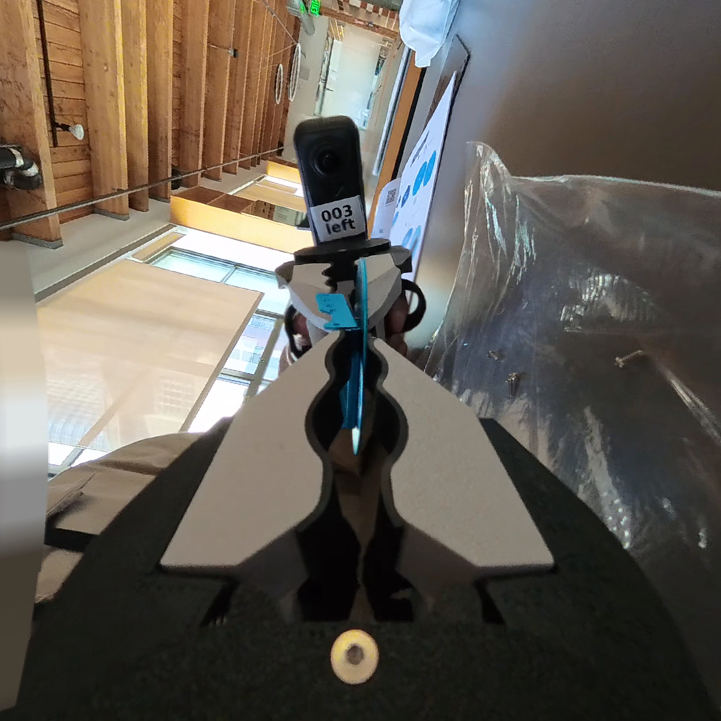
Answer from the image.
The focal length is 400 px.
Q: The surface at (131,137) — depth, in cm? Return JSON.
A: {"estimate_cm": 460.9}
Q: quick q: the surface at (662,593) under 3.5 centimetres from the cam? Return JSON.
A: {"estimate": false}
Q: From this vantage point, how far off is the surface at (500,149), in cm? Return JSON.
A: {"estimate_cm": 24.3}
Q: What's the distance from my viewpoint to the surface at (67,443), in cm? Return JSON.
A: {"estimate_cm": 202.5}
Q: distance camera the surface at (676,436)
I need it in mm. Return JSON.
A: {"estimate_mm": 89}
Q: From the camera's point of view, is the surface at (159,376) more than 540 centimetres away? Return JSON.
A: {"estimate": false}
